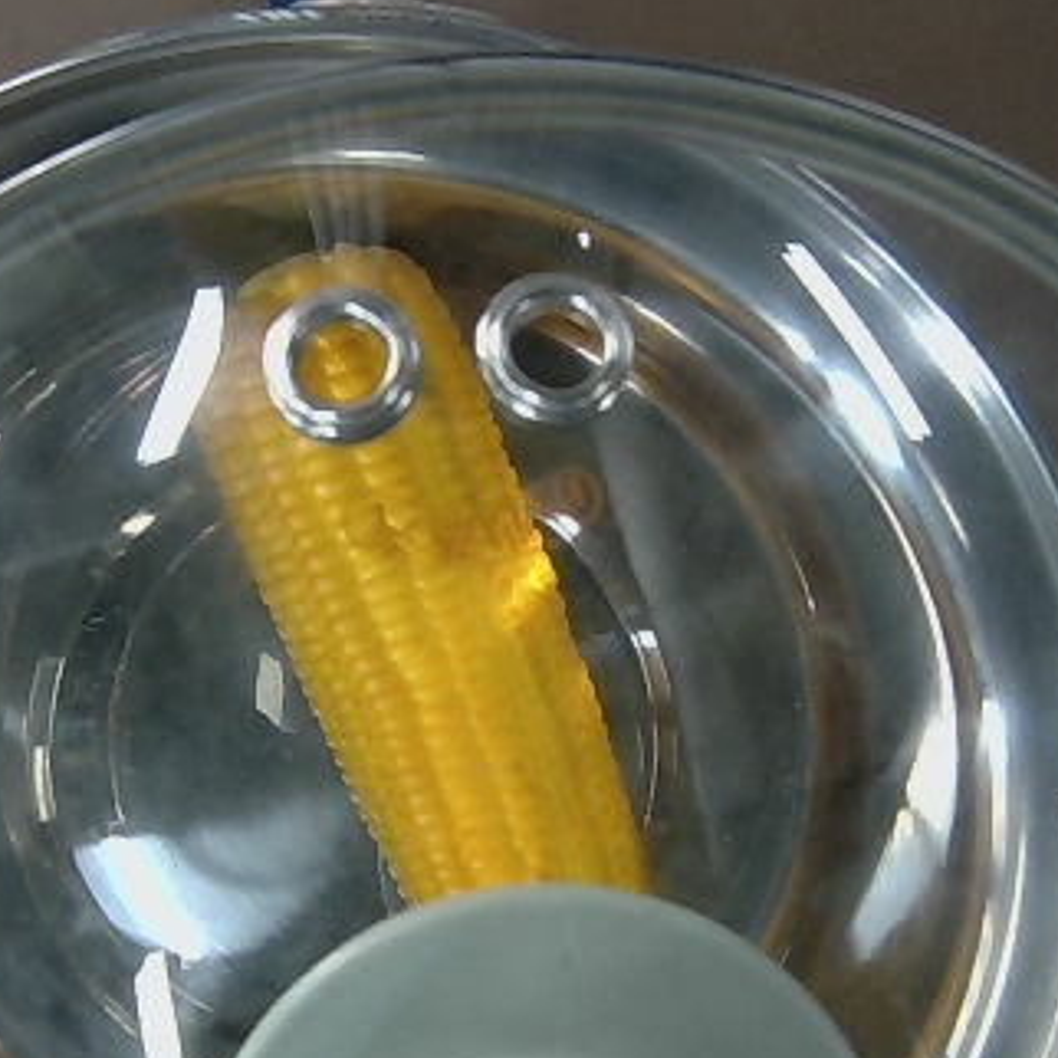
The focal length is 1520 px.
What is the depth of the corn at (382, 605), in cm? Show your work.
Real span ≈ 4.8 cm
Opposite edges: (286, 642), (541, 545)
Apparent span = √((541 − 286)² + (642 − 545)²) = 273 px
Distance from the camera = focal length × real span / apparent span = 1520 × 4.8 / 273 = 26.7 cm
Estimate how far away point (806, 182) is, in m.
0.201
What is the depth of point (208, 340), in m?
0.255
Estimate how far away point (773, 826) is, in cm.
31.4
